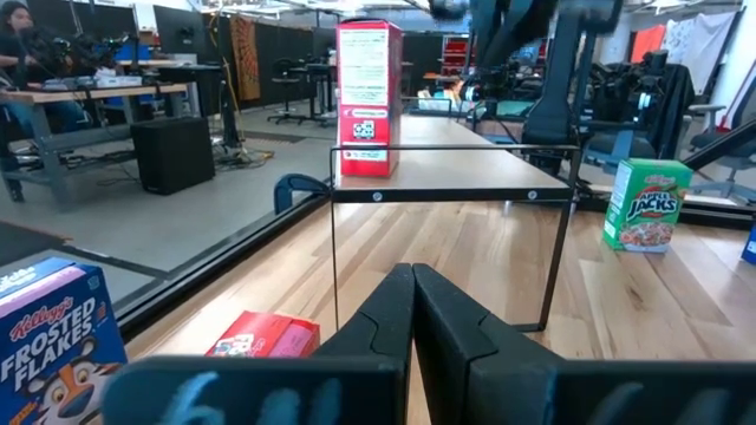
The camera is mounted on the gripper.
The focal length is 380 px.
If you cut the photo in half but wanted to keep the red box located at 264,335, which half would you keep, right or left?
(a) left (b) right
a
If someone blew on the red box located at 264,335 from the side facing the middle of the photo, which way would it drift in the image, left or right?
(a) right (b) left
b
